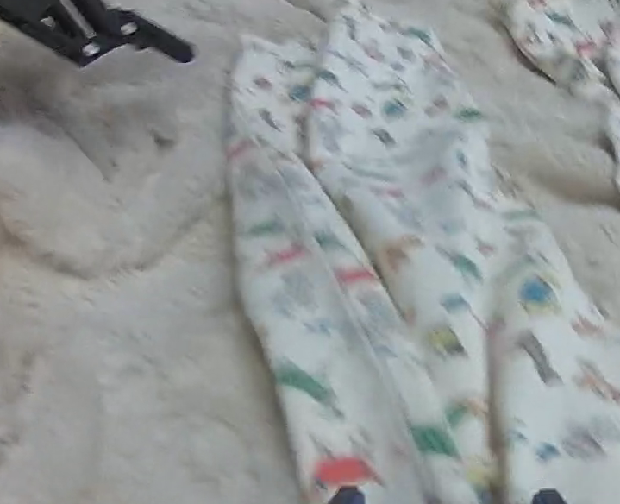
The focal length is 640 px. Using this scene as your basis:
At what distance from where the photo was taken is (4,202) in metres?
0.369

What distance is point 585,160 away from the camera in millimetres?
382

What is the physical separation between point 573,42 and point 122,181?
365mm

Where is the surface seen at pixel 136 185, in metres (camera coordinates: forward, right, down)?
(0.368, -0.103, -0.040)

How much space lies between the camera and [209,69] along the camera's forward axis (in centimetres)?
45.3

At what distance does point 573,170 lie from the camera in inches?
15.11

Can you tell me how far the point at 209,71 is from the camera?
45.2 centimetres

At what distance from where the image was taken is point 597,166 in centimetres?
37.8

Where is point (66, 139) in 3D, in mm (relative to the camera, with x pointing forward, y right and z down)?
(401, -162, -78)

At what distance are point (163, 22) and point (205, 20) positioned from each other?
3.5cm

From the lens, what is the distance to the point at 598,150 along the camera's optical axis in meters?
0.384

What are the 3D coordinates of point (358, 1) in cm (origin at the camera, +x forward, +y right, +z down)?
(52.5, 3.3, -21.7)

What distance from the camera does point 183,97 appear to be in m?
0.429

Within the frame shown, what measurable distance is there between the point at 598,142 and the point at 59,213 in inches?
13.35

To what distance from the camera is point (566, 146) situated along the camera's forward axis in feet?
1.289
